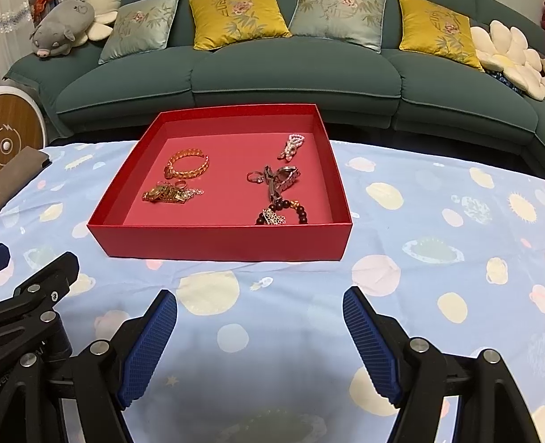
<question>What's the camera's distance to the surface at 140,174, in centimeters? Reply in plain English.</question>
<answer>The surface at 140,174 lies at roughly 32.4 cm from the camera.</answer>
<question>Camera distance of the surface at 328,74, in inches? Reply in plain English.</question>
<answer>The surface at 328,74 is at a depth of 29.9 in.</answer>
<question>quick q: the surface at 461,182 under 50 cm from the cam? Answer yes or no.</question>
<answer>Yes.</answer>
